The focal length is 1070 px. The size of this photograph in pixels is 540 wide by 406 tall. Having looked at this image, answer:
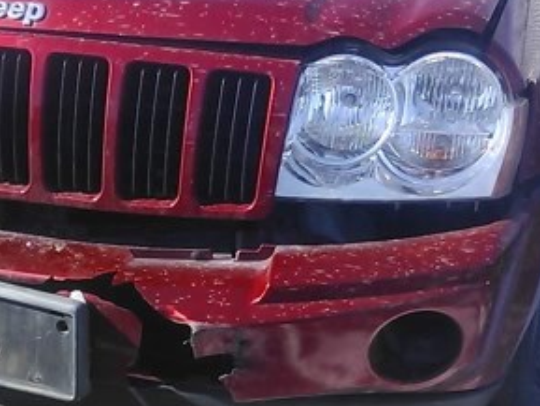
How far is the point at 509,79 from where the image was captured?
6.87ft

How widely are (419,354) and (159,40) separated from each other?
79 cm

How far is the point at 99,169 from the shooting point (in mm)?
2138

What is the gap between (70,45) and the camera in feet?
6.91

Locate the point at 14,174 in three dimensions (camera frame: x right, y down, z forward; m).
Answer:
(-0.53, -0.06, 2.21)

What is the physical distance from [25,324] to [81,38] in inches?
22.3

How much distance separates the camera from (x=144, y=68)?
208cm

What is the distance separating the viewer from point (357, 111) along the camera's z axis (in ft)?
6.86

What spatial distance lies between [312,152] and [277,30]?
0.79 feet

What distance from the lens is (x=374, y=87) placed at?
2087 mm

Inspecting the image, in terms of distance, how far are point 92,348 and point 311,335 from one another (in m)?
0.43

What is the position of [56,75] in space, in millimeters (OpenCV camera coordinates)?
(-420, -250, 2126)

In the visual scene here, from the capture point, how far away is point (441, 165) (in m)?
2.09

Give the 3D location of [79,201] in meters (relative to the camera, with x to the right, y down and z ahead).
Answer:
(-0.38, 0.00, 2.16)

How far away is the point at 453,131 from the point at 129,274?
26.8 inches

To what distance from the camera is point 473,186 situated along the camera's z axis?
2085 millimetres

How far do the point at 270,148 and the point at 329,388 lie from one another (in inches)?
18.5

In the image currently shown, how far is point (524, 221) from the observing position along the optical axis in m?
2.12
